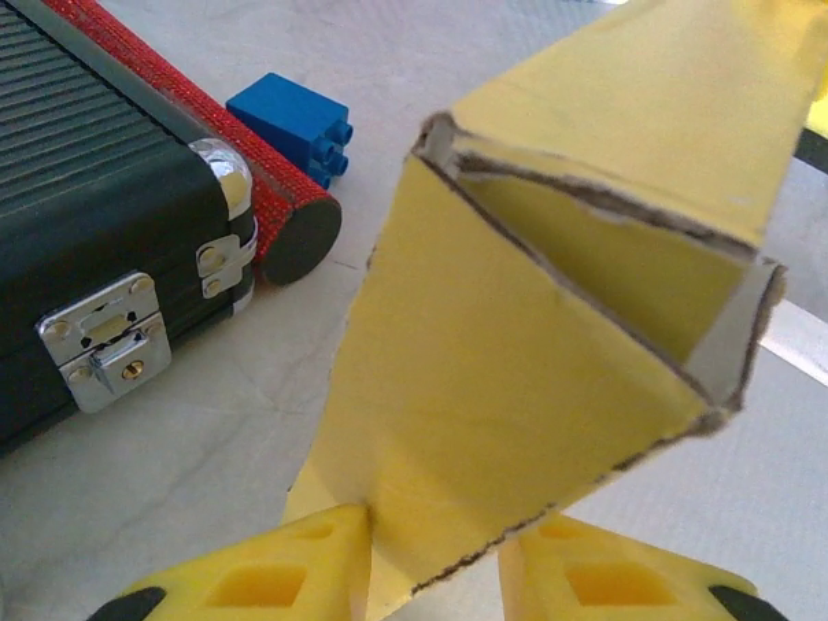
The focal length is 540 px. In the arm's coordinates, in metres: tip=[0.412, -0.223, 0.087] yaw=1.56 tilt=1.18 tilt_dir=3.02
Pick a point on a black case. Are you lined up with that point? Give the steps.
Black case: at (129, 226)
Going straight down, the gripper lands at: (435, 534)
Gap right in the picture ≈ -0.072 m
Gap up in the picture ≈ 0.066 m
Picture right, in the arm's axes = (cos(yaw), sin(yaw)) = (cos(1.56), sin(1.56)) = (0.011, 1.000)
Picture up, in the arm's axes = (-sin(yaw), cos(yaw)) = (-1.000, 0.011)
Move = gap right × picture right + gap up × picture up = -0.072 × (0.011, 1.000) + 0.066 × (-1.000, 0.011) = (-0.067, -0.071) m
New position = tip + move = (0.412, -0.223) + (-0.067, -0.071) = (0.345, -0.294) m
Length of the move = √((-0.067)² + (-0.071)²) = 0.098 m
Lined up (within 0.02 m)? 0.098 ≥ 0.02, so no
